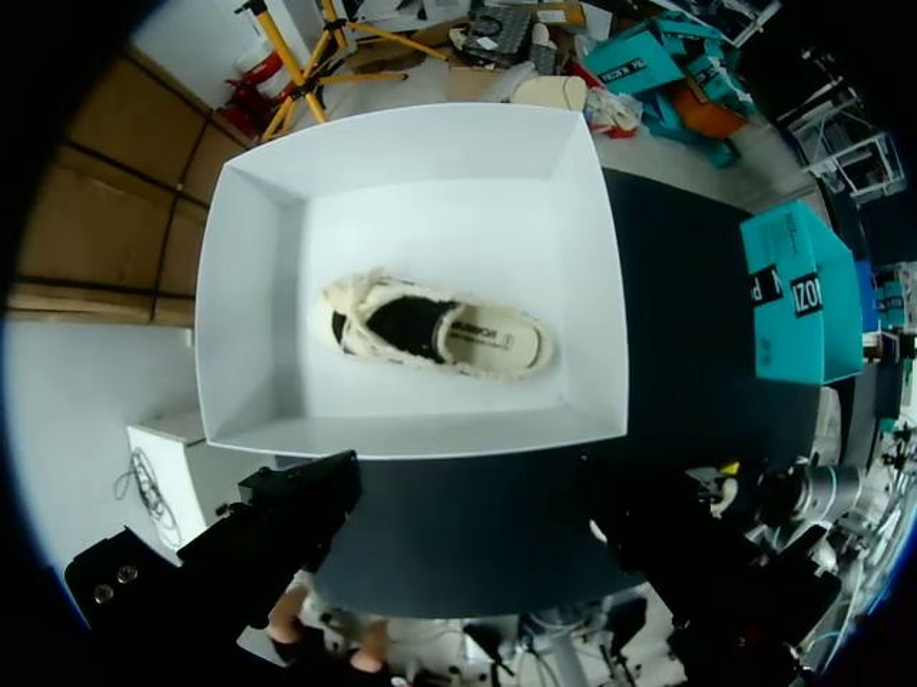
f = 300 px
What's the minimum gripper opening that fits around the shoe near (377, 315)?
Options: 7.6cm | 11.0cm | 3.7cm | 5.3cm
7.6cm
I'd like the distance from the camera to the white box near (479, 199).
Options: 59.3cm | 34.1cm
34.1cm
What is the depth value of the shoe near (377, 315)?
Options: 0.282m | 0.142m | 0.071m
0.282m
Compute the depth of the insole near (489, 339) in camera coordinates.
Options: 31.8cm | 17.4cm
31.8cm
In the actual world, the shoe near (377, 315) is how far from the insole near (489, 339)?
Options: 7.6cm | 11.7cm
11.7cm
